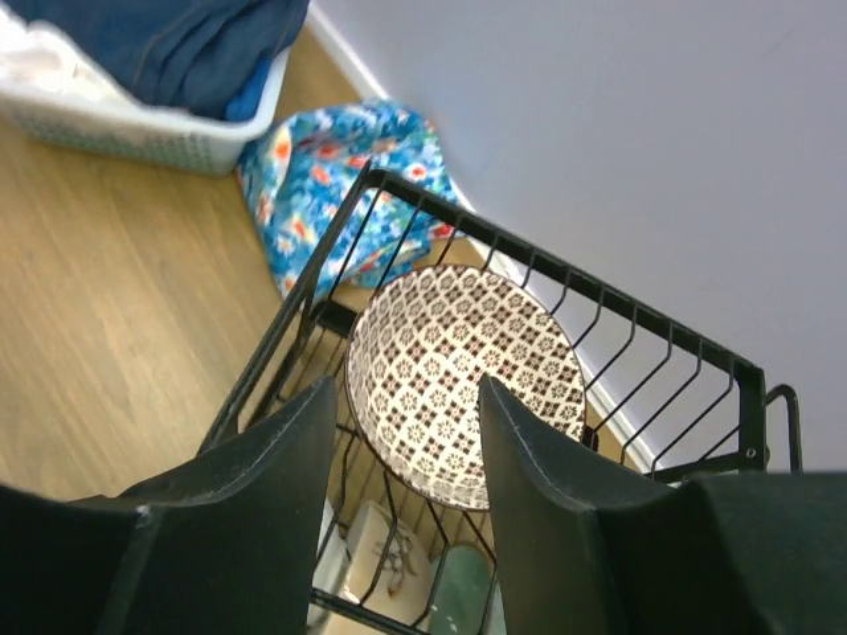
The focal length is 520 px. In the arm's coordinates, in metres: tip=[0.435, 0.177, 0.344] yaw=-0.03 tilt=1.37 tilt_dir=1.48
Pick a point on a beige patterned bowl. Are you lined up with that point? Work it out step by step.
Beige patterned bowl: pixel (463, 357)
Where the gripper would land, going straight down: (293, 524)
Error right in the picture ≈ 0.056 m
Error up in the picture ≈ 0.056 m
Picture right, in the arm's axes = (cos(yaw), sin(yaw)) = (cos(-0.03), sin(-0.03)) = (1.000, -0.030)
Picture up, in the arm's axes = (-sin(yaw), cos(yaw)) = (0.030, 1.000)
Move = error right · picture right + error up · picture up = 0.056 · (1.000, -0.030) + 0.056 · (0.030, 1.000) = (0.058, 0.054) m
New position = tip + move = (0.435, 0.177) + (0.058, 0.054) = (0.493, 0.231) m
Length of the move = √(0.058² + 0.054²) = 0.079 m
Lined up (within 0.02 m)? 0.079 ≥ 0.02, so no
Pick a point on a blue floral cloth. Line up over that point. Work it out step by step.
Blue floral cloth: pixel (331, 172)
Where the gripper would land, going straight down: (293, 524)
Error right in the picture ≈ -0.004 m
Error up in the picture ≈ 0.338 m
Picture right, in the arm's axes = (cos(yaw), sin(yaw)) = (cos(-0.03), sin(-0.03)) = (1.000, -0.030)
Picture up, in the arm's axes = (-sin(yaw), cos(yaw)) = (0.030, 1.000)
Move = error right · picture right + error up · picture up = -0.004 · (1.000, -0.030) + 0.338 · (0.030, 1.000) = (0.006, 0.338) m
New position = tip + move = (0.435, 0.177) + (0.006, 0.338) = (0.441, 0.515) m
Length of the move = √(0.006² + 0.338²) = 0.338 m
Already lined up (within 0.02 m)? 0.338 ≥ 0.02, so no
